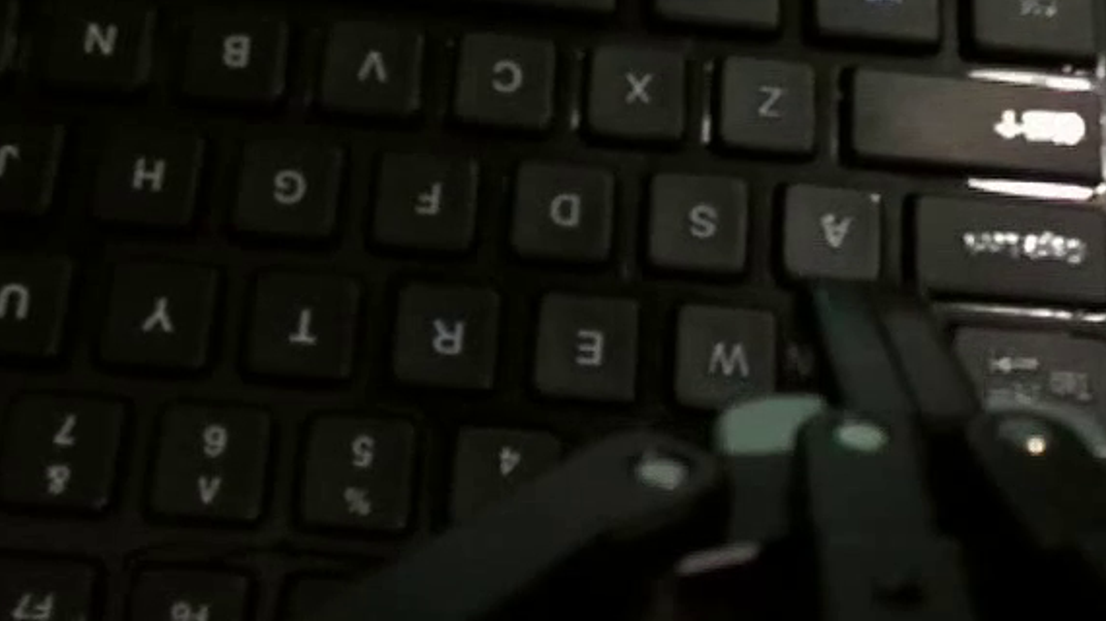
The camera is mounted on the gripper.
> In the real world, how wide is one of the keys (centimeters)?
1.4cm
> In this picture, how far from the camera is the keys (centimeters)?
19.0cm
